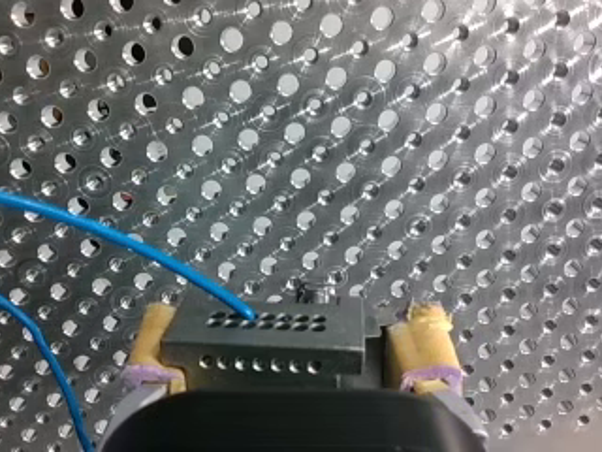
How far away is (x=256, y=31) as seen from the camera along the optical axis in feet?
0.762

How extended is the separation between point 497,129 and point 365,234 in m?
0.074

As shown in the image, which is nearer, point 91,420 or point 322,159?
point 322,159

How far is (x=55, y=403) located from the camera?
0.284m

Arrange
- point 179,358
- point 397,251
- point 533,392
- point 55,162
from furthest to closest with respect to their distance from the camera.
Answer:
point 533,392
point 397,251
point 55,162
point 179,358

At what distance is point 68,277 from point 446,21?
0.658ft

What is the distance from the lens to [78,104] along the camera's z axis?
0.790 ft

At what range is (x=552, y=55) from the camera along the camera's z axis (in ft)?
0.801

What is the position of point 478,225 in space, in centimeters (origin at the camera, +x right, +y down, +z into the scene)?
(8.4, 0.0, 27.0)

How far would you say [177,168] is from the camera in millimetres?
253

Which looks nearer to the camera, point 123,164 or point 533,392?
point 123,164

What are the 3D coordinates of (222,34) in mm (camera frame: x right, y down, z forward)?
(-32, -79, 236)

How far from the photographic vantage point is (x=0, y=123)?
0.793 feet

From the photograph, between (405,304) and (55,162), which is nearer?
(55,162)

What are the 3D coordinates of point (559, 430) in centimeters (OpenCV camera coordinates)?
(14.1, 11.1, 31.0)

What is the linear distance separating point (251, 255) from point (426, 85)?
109 mm

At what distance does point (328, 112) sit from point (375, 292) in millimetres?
91

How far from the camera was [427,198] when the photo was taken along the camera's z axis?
0.264m

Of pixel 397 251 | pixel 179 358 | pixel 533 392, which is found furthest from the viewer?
pixel 533 392

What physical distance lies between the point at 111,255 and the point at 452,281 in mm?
163

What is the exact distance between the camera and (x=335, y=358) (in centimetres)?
11.2

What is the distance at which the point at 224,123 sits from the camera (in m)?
0.248

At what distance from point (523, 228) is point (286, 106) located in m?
0.126
